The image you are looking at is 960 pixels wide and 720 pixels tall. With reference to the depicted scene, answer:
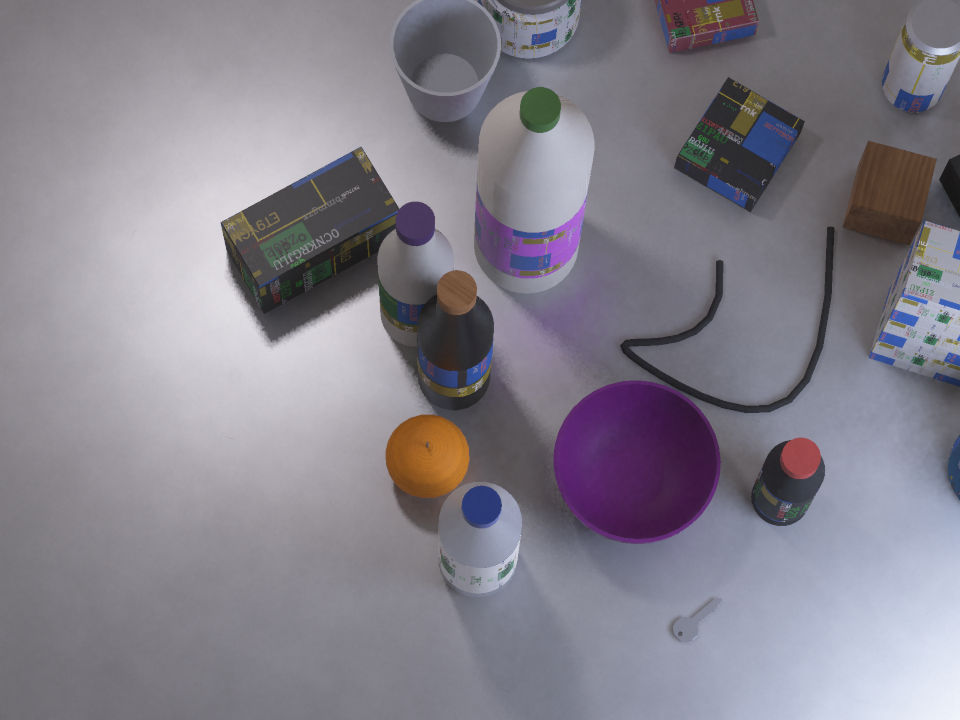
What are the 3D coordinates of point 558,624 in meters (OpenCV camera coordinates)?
(0.063, 0.213, 2.268)

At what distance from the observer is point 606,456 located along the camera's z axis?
90.73 inches

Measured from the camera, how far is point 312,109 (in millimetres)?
2390

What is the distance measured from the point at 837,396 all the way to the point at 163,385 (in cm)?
55.6

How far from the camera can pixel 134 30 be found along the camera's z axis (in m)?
2.41

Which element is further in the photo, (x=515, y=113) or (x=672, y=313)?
(x=672, y=313)

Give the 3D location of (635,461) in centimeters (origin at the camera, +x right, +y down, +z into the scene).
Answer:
(12.7, 8.3, 230.4)

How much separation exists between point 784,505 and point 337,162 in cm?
45.7

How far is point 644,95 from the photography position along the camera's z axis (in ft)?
7.87

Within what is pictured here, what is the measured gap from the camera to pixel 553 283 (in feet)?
7.68

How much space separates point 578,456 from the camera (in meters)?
2.29

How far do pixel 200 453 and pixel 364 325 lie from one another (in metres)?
0.17

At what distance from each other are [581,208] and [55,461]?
480 mm

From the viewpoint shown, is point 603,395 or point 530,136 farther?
point 603,395

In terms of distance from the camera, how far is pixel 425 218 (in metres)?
2.12

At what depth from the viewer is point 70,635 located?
2.26 metres
